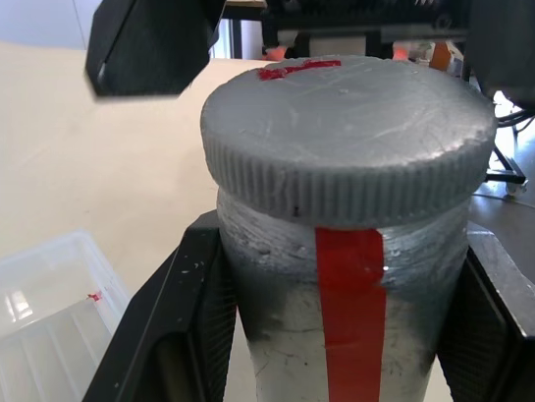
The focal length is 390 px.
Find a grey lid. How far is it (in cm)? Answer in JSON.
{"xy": [374, 143], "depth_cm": 5.5}
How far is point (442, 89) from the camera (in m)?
0.068
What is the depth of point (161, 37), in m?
0.085
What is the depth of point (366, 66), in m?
0.076
